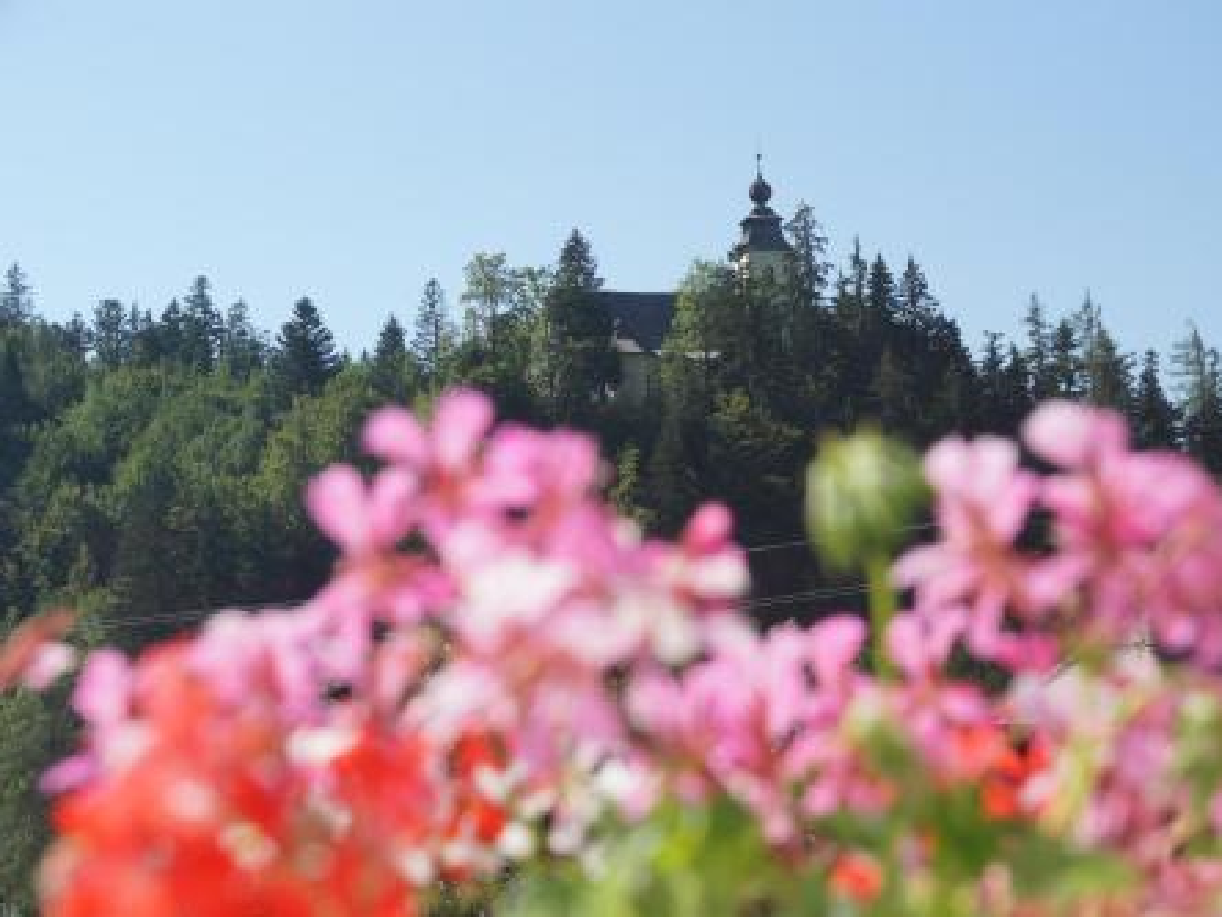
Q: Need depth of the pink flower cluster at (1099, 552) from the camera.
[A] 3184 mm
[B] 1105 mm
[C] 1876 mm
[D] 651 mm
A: D
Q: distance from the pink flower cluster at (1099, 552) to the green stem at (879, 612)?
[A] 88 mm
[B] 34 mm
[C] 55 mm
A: C
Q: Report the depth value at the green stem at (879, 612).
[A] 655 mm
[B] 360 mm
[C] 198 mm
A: A
